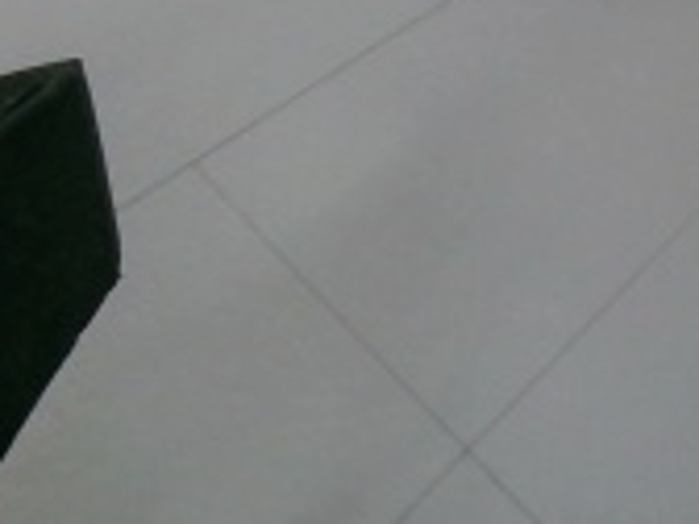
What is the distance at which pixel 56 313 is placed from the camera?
0.281 ft

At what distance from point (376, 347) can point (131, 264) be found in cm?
5.7

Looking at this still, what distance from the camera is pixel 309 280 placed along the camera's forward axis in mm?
212

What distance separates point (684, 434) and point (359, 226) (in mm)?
90

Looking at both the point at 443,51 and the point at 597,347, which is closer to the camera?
the point at 597,347

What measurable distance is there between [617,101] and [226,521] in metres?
0.147

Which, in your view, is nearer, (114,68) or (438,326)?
(438,326)

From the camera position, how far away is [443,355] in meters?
0.207

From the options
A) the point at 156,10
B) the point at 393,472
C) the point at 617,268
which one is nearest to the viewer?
the point at 393,472

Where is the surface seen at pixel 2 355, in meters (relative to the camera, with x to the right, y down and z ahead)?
(-0.027, 0.007, 0.079)

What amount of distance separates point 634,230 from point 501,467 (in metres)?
0.071

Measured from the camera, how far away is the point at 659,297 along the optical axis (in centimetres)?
21.7

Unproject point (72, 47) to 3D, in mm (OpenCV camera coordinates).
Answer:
(-67, -54, 234)

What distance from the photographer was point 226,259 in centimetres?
21.3

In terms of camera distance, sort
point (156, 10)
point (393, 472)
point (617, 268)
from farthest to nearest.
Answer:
point (156, 10) → point (617, 268) → point (393, 472)

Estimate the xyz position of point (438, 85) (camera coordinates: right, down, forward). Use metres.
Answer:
(0.024, -0.048, 0.240)

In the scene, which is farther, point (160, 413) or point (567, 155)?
point (567, 155)

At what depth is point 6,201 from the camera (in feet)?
0.254

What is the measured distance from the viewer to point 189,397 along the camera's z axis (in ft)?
0.652

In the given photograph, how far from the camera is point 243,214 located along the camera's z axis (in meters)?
0.218

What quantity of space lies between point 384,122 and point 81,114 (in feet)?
0.498

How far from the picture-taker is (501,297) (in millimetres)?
214

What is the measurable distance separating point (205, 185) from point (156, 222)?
1.4 centimetres
